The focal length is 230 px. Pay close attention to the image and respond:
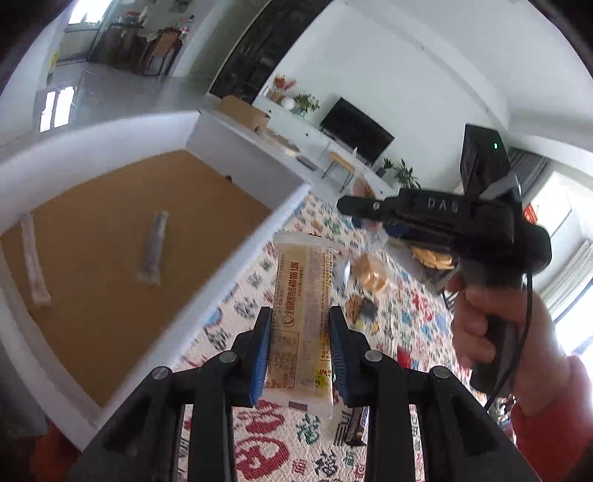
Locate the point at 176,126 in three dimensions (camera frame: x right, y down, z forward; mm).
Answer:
(-244, -257, 353)

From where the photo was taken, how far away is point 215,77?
2.34 metres

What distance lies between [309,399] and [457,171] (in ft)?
10.92

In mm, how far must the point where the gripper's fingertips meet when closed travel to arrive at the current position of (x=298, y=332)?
17

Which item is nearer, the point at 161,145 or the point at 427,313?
the point at 161,145

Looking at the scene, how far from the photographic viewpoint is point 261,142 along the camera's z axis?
2294mm

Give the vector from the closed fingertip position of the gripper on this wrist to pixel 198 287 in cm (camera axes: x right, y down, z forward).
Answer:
(-12.6, 0.5, 13.3)

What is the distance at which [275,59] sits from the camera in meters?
2.12

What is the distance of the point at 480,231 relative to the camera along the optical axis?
0.366 feet

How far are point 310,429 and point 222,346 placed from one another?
0.15 meters

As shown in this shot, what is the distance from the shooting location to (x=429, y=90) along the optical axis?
1.98m

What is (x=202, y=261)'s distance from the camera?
0.962 feet

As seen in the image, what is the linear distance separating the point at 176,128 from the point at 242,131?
2185mm

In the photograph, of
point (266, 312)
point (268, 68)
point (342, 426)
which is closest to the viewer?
point (266, 312)

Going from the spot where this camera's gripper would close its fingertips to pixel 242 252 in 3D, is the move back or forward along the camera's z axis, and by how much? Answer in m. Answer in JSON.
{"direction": "forward", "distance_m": 0.077}

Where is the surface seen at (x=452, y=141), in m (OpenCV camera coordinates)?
(1.995, -1.489, 2.219)

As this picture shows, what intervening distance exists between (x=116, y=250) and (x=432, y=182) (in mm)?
3219

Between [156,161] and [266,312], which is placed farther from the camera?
[156,161]

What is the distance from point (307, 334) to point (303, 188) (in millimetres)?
318

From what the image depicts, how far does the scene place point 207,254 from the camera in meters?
0.31

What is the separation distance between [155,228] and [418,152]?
3.05m

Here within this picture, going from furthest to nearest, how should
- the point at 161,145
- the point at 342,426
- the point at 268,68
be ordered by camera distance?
the point at 268,68, the point at 161,145, the point at 342,426

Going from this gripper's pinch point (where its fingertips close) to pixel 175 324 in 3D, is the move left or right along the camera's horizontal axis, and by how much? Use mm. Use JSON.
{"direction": "left", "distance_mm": 81}

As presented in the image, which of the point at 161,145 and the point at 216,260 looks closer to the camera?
the point at 216,260

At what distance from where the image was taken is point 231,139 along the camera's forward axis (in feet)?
1.34

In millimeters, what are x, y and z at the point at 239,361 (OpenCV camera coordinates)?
(-22, 39, 75)

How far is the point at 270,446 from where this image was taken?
0.590 ft
